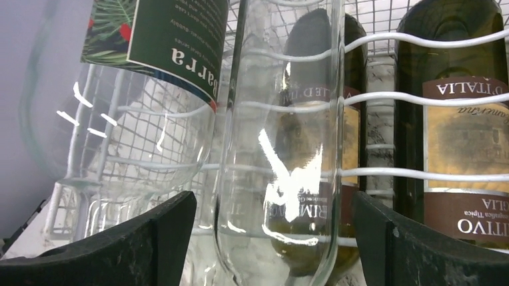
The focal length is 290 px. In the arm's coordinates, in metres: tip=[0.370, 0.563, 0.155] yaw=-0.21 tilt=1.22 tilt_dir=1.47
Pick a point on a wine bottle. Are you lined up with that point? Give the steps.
Wine bottle: at (452, 140)
Where the gripper would land if lowered straight down: (273, 198)
Gap right in the picture ≈ 0.099 m
Gap up in the picture ≈ 0.039 m
Picture right, in the arm's axes = (cos(yaw), sin(yaw)) = (cos(-0.21), sin(-0.21)) = (0.978, -0.208)
Picture up, in the arm's axes = (-sin(yaw), cos(yaw)) = (0.208, 0.978)
Move = gap right × picture right + gap up × picture up = 0.099 × (0.978, -0.208) + 0.039 × (0.208, 0.978) = (0.105, 0.018) m
New position = tip + move = (0.370, 0.563) + (0.105, 0.018) = (0.475, 0.581) m
Distance to move = √(0.105² + 0.018²) = 0.107 m
Lined up (within 0.02 m)? 0.107 ≥ 0.02, so no
